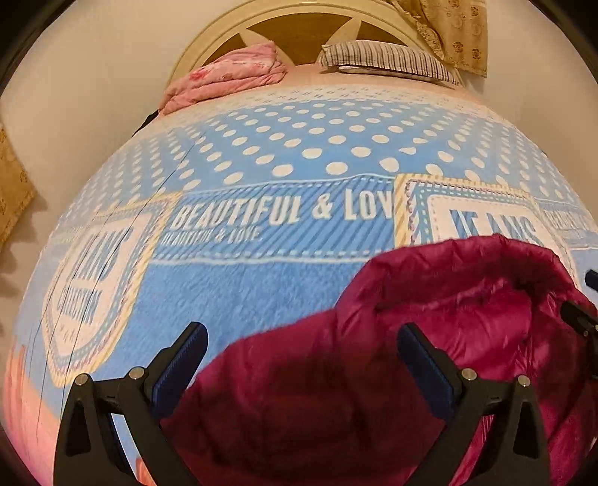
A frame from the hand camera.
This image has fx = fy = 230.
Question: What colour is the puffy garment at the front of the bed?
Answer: Dark magenta or maroon

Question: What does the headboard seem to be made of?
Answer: The headboard looks like it is made of wood.

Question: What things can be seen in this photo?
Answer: There is a bed with a printed bedspread, a puffy garment, a striped pillow, a folded blanket, a headboard, curtains and black gripper fingers.

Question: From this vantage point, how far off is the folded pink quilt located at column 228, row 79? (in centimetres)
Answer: 69.3

